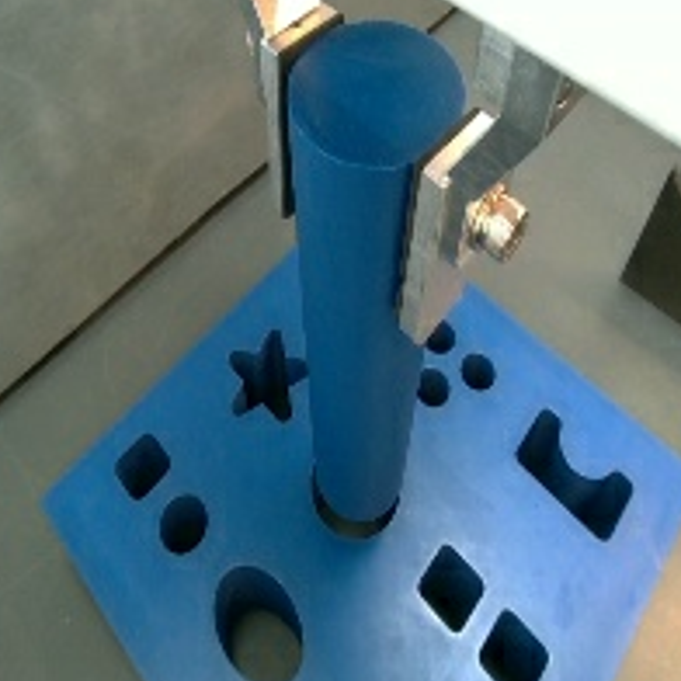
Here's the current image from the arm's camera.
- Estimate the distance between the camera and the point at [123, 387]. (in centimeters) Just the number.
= 34.9
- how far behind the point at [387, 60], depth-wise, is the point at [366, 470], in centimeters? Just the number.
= 7.0
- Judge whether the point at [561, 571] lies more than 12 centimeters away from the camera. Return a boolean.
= True
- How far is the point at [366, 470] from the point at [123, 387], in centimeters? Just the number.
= 21.1
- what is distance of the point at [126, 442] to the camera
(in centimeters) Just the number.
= 27.5
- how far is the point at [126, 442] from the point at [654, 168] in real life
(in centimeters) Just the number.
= 43.6
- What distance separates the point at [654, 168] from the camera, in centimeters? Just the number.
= 45.5
